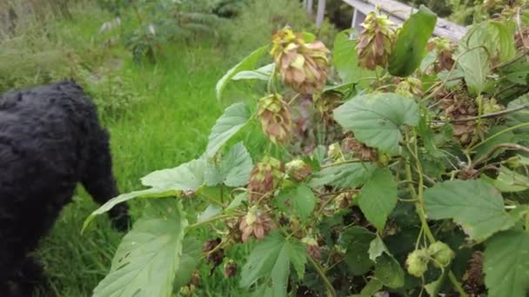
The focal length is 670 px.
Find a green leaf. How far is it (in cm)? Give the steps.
Position in the image: (161, 185)
Endpoints: (84, 221), (204, 168)
Span in pixels = √((204 − 84)² + (221 − 168)²) = 131 px
Physical span ≈ 10.0 cm
Distance from the camera = focal length × physical span / span in pixels = 670 × 10.0 / 131 = 51.1 cm
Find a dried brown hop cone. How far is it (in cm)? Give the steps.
Position in the image: (300, 62)
Endpoints: (277, 32), (322, 89)
Span in pixels = √((322 − 277)² + (89 − 32)²) = 73 px
Physical span ≈ 4.2 cm
Distance from the camera = focal length × physical span / span in pixels = 670 × 4.2 / 73 = 38.5 cm
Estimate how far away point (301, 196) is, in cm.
44.6
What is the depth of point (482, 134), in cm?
47.1
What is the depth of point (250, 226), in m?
0.441
